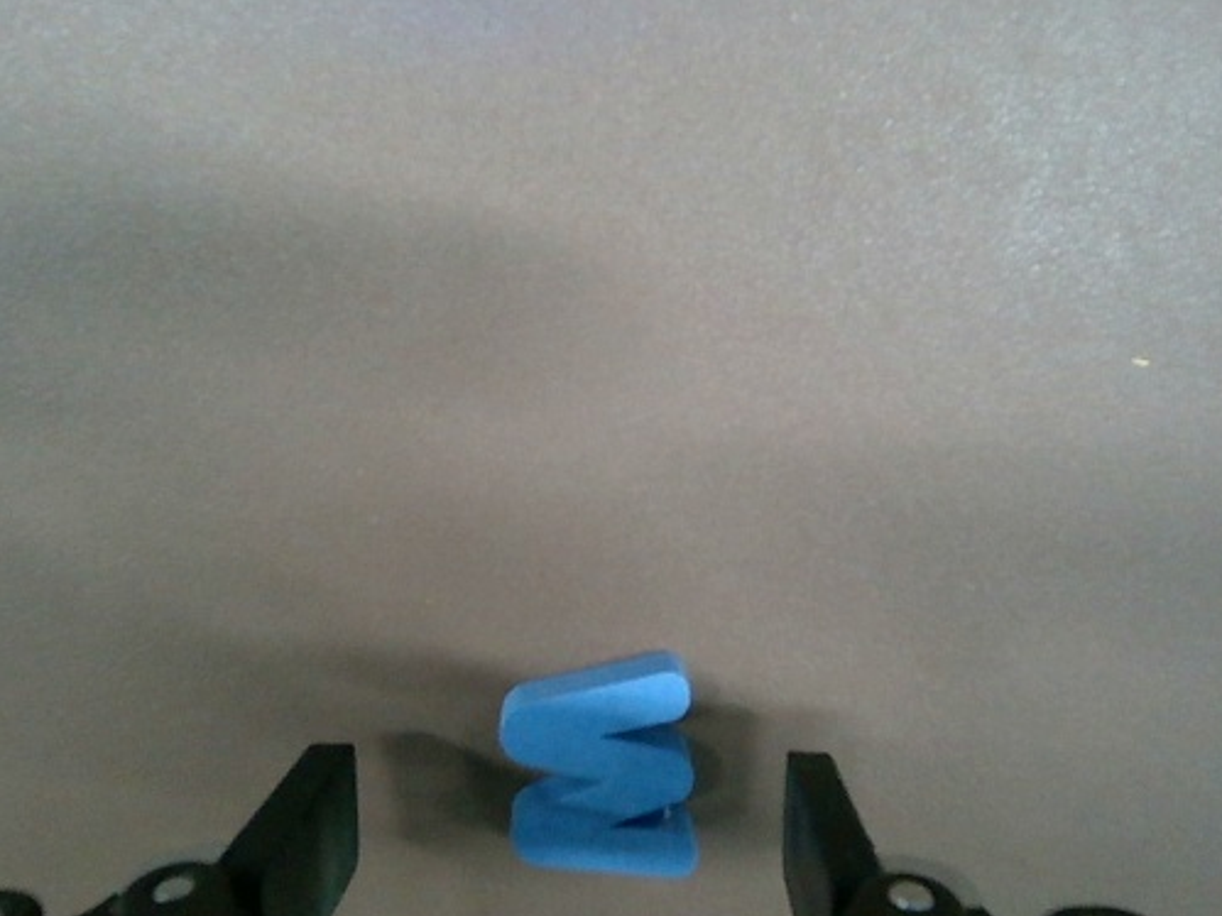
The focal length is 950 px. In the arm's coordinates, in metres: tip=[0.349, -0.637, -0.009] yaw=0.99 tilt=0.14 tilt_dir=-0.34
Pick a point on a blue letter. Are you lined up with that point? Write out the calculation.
Blue letter: pixel (601, 767)
Spot straight below the gripper: (570, 815)
Gap right in the image ≈ 0.006 m
Gap up in the image ≈ 0.013 m
Image right, in the arm's axes = (cos(yaw), sin(yaw)) = (cos(0.99), sin(0.99)) = (0.549, 0.836)
Image up, in the arm's axes = (-sin(yaw), cos(yaw)) = (-0.836, 0.549)
Move = gap right × image right + gap up × image up = 0.006 × (0.549, 0.836) + 0.013 × (-0.836, 0.549) = (-0.008, 0.012) m
Goal = tip + move = (0.349, -0.637) + (-0.008, 0.012) = (0.341, -0.625) m
Distance to move = √((-0.008)² + 0.012²) = 0.014 m
Lined up (within 0.02 m)? 0.014 < 0.02, so yes
